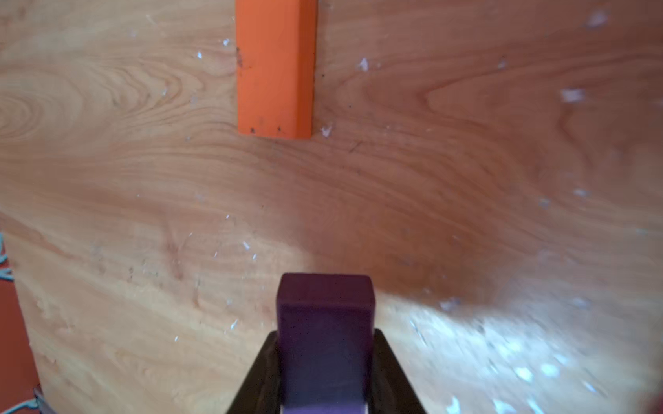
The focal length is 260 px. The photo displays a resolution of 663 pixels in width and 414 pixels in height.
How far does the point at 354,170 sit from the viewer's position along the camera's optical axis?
0.110 meters

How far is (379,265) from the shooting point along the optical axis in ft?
0.377

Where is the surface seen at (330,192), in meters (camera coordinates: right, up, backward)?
(-0.001, 0.006, -0.117)

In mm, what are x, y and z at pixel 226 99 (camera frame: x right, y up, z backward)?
(-53, 51, -129)

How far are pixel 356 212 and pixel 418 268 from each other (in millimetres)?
33

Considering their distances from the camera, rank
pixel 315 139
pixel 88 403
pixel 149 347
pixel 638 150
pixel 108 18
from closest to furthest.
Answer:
pixel 638 150 → pixel 315 139 → pixel 108 18 → pixel 149 347 → pixel 88 403

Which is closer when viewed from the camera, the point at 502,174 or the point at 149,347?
the point at 502,174

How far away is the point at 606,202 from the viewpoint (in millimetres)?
79

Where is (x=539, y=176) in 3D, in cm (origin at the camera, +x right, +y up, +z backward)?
(6.6, 0.9, -8.5)

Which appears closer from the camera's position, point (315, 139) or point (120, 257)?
point (315, 139)

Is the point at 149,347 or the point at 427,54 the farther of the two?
the point at 149,347

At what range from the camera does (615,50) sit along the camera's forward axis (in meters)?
0.071

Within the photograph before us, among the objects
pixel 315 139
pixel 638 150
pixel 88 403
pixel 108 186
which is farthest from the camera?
pixel 88 403

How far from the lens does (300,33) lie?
95 mm

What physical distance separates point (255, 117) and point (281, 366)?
0.085 metres

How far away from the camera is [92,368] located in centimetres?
28.1

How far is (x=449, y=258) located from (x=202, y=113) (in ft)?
0.446

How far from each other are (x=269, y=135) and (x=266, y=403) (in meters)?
0.083

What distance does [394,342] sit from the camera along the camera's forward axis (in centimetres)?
12.1

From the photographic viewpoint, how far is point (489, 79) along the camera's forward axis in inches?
3.31

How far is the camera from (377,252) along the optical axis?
0.375ft

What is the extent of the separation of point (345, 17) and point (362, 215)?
0.238ft
